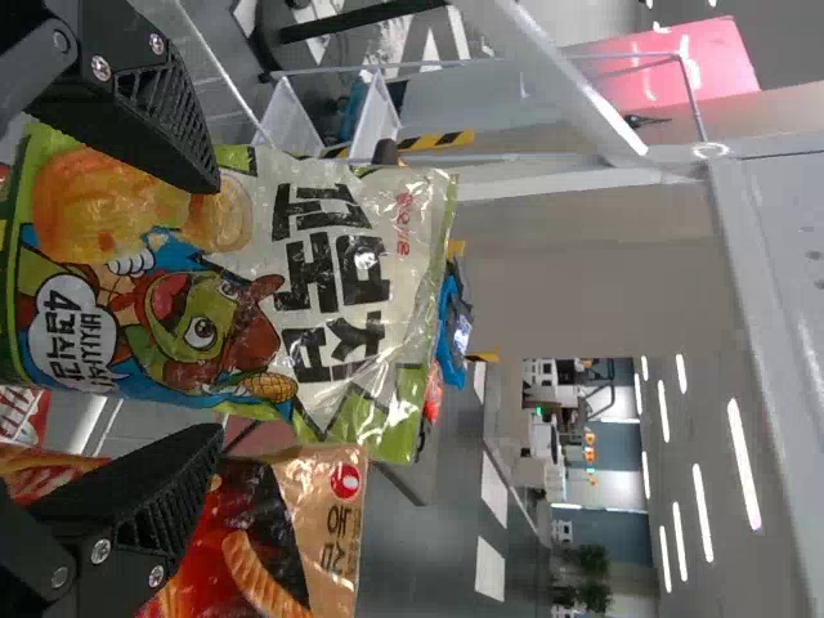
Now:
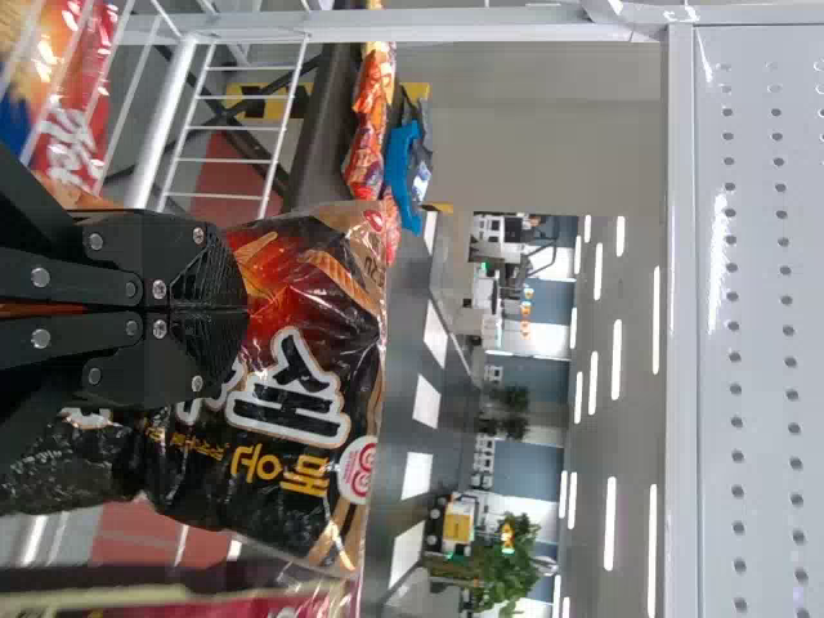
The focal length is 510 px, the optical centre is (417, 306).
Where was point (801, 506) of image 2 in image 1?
out of view
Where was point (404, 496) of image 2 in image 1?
out of view
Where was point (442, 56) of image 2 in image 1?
[474, 214]
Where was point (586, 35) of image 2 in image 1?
[609, 182]
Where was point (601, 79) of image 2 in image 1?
[635, 222]
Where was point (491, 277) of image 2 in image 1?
[548, 422]
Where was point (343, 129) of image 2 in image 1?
hidden
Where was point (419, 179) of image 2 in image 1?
[459, 333]
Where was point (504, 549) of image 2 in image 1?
out of view
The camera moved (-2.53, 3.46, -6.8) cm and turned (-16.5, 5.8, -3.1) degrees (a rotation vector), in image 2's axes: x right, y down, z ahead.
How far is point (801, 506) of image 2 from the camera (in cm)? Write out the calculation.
In image 1: out of view, so can't triangulate
Depth by eye ~ 23.0 cm
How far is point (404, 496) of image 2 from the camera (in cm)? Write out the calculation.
In image 1: out of view, so can't triangulate
Depth by eye ~ 541.0 cm
